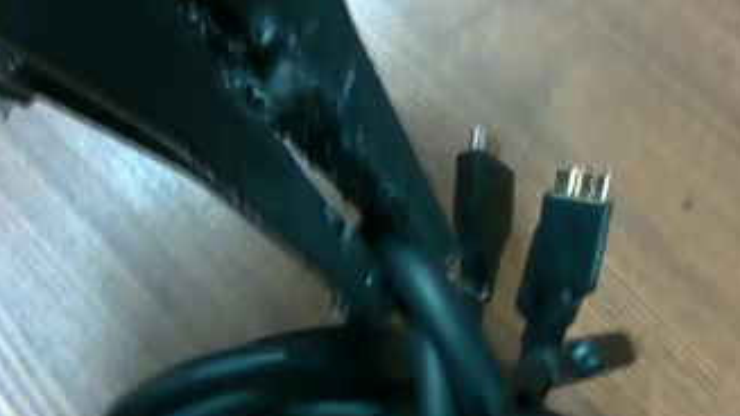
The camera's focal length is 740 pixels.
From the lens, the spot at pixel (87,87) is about 7.6 cm away.
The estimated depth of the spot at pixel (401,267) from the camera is 9.2 cm.
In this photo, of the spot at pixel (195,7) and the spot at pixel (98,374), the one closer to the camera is the spot at pixel (195,7).
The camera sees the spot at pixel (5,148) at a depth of 27.0 cm.
